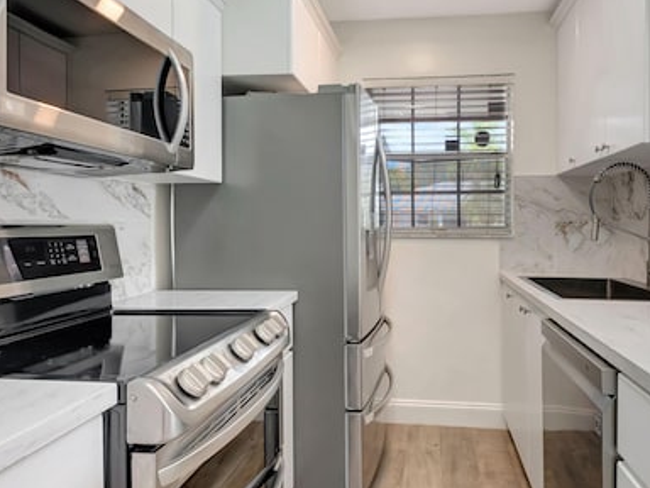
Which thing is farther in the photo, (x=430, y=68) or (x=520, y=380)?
(x=430, y=68)

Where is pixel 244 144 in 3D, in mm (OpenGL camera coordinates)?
(-328, 416, -2138)

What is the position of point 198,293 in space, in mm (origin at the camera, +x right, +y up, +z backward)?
(-496, -199, -2079)

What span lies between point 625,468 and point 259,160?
1642 millimetres

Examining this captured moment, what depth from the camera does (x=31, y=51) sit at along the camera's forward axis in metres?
1.07

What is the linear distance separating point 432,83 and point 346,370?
1.86 meters

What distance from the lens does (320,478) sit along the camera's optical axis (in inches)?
82.7

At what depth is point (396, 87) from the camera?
3.06 m

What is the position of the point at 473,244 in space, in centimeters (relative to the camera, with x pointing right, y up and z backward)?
(90, 0, -295)

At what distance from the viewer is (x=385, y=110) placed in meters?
3.11

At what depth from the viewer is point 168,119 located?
5.01 ft

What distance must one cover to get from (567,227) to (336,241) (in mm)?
1564

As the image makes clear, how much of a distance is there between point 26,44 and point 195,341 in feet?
2.36

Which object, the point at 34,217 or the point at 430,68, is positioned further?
the point at 430,68

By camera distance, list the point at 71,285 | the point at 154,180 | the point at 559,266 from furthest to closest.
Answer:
the point at 559,266, the point at 154,180, the point at 71,285

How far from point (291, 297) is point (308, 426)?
541 millimetres

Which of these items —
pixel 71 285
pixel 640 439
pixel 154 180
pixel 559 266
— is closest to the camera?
pixel 640 439

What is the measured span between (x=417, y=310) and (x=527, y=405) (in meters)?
1.02

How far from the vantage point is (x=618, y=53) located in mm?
1863

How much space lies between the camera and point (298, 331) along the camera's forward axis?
210cm

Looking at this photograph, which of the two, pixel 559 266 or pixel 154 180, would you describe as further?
pixel 559 266

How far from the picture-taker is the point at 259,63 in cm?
221

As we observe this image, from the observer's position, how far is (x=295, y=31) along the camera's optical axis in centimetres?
225
